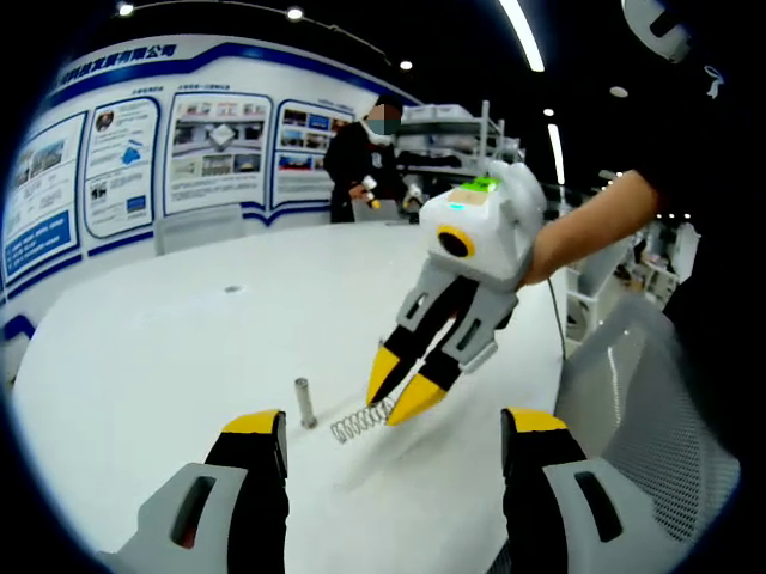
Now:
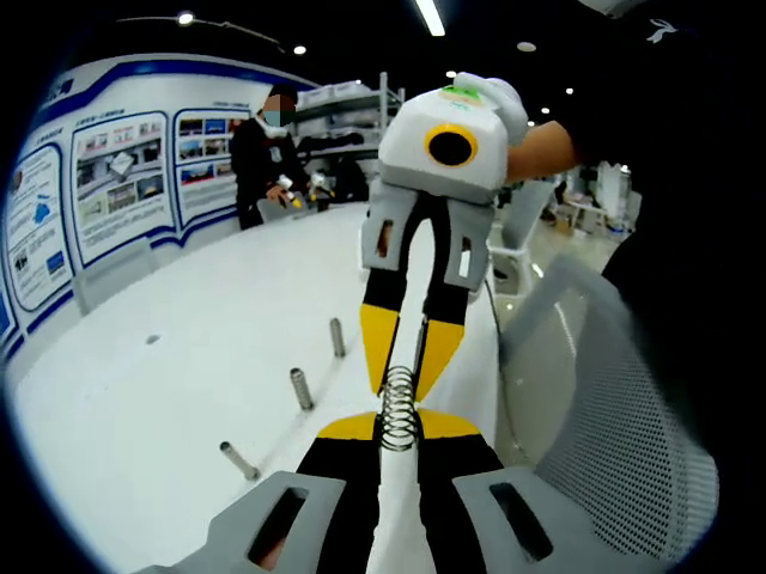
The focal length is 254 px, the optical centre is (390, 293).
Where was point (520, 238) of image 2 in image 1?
[593, 286]
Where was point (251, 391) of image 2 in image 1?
[328, 354]
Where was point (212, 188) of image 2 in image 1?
[308, 179]
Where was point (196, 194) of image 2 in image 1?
[292, 181]
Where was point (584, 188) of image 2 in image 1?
[662, 250]
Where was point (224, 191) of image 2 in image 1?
[319, 185]
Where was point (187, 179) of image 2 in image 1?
[284, 165]
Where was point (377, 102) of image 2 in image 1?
[477, 129]
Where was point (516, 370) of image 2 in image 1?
[573, 394]
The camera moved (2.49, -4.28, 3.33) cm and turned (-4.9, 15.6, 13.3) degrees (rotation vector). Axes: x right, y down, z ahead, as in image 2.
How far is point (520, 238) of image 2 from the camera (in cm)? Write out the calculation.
In image 1: (593, 286)
Lens distortion: too large to triangulate
Depth ≈ 106.2 cm
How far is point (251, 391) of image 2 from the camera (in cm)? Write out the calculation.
In image 1: (328, 354)
Lens distortion: too large to triangulate
Depth ≈ 27.3 cm
